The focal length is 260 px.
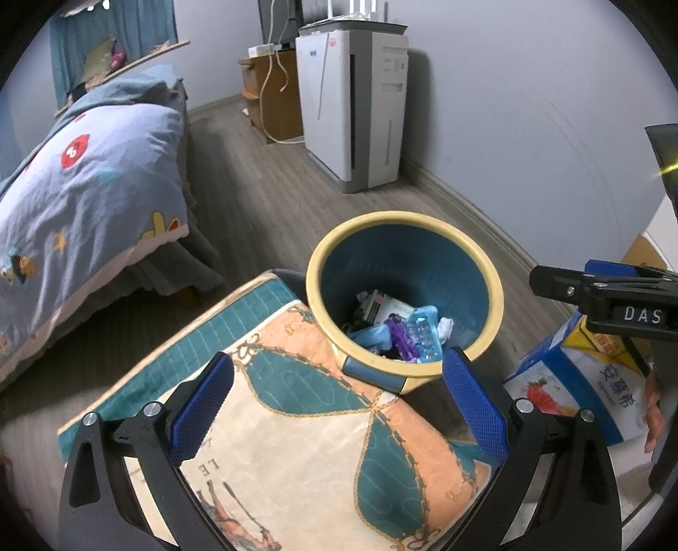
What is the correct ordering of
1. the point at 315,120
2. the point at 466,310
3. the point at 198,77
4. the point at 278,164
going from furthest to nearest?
1. the point at 198,77
2. the point at 278,164
3. the point at 315,120
4. the point at 466,310

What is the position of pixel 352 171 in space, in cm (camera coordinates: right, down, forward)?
(4.4, -35.9, 81.3)

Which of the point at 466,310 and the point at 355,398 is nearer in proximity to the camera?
the point at 355,398

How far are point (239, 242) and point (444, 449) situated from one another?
732mm

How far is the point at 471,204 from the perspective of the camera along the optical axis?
2.365 feet

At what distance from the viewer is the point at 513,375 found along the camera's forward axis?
42.5 cm

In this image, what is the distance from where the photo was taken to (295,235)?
0.75 metres

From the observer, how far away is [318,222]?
78.5cm

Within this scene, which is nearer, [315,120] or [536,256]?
[536,256]

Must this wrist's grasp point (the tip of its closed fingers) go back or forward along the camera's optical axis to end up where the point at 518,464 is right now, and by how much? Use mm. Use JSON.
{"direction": "back", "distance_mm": 90}

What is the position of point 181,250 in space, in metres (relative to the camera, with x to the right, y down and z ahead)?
(-0.322, -0.061, 0.459)

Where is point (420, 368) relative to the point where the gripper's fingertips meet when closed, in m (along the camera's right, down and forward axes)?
(0.082, 0.054, 0.113)

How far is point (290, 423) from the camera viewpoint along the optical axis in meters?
0.24

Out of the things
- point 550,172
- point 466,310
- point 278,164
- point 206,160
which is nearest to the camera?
point 466,310

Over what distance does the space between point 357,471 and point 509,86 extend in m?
0.79

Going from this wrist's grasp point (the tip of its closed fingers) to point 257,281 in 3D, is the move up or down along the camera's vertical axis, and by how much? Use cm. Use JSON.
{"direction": "up", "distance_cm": 3.3}

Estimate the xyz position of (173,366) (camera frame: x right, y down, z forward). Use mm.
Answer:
(-215, 112, 275)

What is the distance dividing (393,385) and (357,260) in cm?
22.9

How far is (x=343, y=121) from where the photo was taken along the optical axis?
2.203 ft

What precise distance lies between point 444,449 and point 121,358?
29.90 inches

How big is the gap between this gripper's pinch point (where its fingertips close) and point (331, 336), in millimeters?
142

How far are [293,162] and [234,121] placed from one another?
1031mm

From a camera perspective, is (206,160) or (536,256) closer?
(536,256)

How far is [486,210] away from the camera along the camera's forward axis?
67.8 centimetres

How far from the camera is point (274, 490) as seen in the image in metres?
0.20

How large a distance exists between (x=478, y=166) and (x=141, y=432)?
831 mm

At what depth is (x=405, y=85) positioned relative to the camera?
2.070 ft
